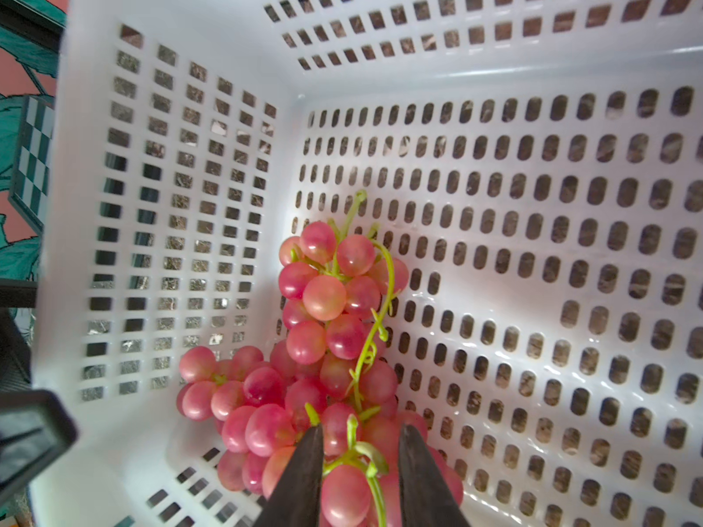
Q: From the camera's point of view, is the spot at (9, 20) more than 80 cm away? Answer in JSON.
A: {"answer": false}
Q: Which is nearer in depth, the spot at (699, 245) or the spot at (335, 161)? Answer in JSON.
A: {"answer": "spot at (699, 245)"}
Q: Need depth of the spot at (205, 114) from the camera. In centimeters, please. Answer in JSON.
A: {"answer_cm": 15.7}
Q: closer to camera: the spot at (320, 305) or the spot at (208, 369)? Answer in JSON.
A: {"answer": "spot at (320, 305)"}
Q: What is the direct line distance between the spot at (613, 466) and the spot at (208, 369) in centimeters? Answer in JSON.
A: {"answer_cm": 18.4}
